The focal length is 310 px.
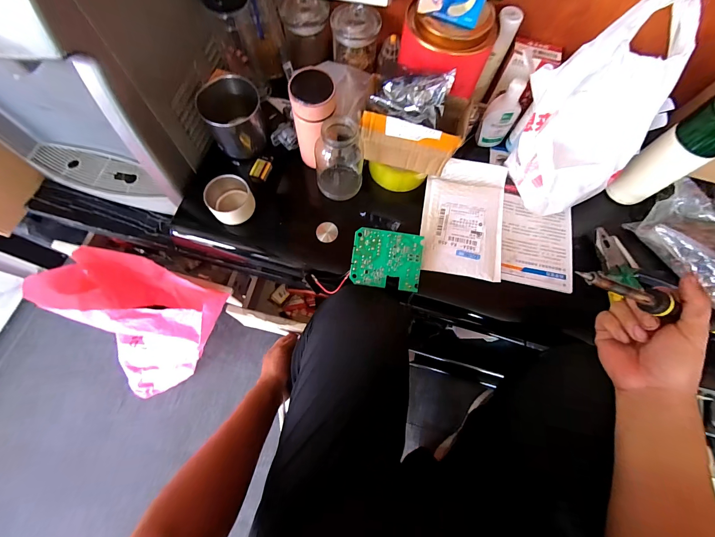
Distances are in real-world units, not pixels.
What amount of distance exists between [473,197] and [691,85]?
0.353m

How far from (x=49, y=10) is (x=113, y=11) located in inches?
3.18

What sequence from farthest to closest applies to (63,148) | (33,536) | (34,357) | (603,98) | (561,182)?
(34,357), (33,536), (63,148), (561,182), (603,98)

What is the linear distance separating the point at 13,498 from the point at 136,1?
1.107 metres

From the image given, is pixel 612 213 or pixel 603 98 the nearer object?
pixel 603 98

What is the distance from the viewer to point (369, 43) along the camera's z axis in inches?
19.96

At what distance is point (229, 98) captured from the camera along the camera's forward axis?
49.5 cm

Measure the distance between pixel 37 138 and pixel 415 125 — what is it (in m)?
0.622

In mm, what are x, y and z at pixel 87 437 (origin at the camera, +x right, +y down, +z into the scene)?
(-662, 413, 769)

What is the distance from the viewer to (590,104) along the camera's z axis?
399 mm

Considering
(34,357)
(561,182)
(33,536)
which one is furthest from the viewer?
(34,357)

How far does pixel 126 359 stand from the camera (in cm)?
73.9

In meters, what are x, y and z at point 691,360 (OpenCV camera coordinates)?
(0.329, 0.091, 0.309)

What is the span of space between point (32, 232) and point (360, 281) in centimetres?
71.4

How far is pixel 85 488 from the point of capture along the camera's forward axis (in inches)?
29.83

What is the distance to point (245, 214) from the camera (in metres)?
0.487

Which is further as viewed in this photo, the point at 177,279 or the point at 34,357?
the point at 34,357

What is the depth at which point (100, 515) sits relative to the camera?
74.7 centimetres

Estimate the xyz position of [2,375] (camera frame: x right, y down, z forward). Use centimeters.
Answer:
(-93.0, 28.0, 82.3)

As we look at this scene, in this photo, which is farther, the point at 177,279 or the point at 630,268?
the point at 177,279

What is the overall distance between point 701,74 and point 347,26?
0.527 meters

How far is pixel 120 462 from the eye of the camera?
2.508 feet

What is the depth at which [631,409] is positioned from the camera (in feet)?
1.091
